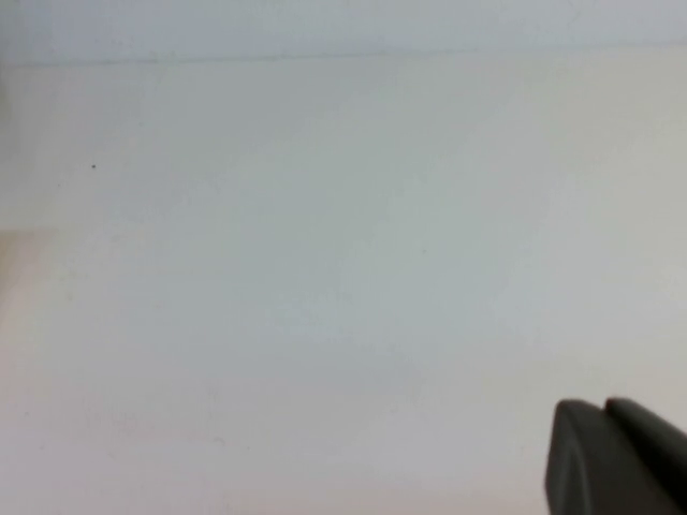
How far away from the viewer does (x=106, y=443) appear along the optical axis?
0.292 meters

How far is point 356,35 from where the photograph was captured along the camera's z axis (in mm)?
571

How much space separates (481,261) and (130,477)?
219 mm

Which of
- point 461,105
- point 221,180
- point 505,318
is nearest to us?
point 505,318

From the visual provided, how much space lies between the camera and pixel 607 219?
1.331 ft

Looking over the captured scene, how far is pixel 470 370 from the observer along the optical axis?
320 millimetres

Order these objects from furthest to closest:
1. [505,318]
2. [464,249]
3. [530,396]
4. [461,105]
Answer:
[461,105] → [464,249] → [505,318] → [530,396]

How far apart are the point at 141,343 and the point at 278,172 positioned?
16.6cm

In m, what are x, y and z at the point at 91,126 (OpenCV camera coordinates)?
(-0.188, -0.110, 0.495)

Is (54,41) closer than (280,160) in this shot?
No

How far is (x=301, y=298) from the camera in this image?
1.172 ft

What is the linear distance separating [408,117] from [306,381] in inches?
10.26

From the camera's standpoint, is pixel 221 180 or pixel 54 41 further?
pixel 54 41

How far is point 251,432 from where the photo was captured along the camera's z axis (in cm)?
29.5

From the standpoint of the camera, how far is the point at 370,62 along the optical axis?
0.570m

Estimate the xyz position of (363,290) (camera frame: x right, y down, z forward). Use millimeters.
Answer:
(13, 10, 362)

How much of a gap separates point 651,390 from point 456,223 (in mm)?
147

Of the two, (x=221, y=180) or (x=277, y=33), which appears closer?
(x=221, y=180)

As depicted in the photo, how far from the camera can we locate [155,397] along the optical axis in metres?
0.310

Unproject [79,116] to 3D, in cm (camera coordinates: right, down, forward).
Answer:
(-20.1, -12.0, 50.6)

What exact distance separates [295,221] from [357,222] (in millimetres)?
39

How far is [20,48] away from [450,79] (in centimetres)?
36.9

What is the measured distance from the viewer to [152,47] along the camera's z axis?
22.43 inches
